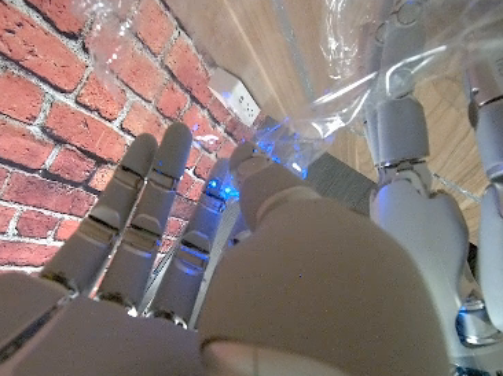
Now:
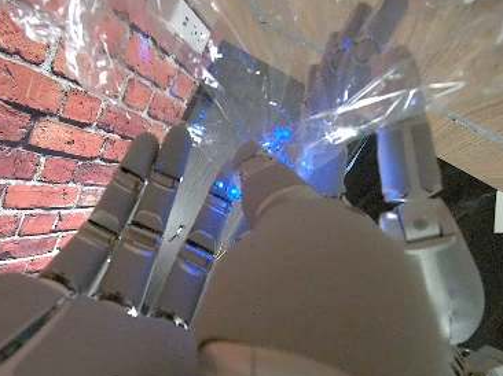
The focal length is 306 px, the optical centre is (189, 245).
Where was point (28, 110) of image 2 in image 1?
[94, 157]
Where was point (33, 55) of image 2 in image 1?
[108, 113]
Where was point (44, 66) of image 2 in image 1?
[115, 123]
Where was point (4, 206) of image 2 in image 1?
[55, 238]
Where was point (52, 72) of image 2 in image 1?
[121, 128]
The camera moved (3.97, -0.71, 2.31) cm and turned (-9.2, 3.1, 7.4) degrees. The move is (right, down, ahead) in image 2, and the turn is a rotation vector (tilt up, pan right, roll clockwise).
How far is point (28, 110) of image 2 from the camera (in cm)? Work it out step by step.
In image 1: (94, 157)
Lens distortion: small, but non-square pixels can throw off triangulation
Depth: about 54.5 cm
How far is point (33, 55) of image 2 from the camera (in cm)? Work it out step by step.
In image 1: (108, 113)
Lens distortion: small, but non-square pixels can throw off triangulation
Depth: about 49.8 cm
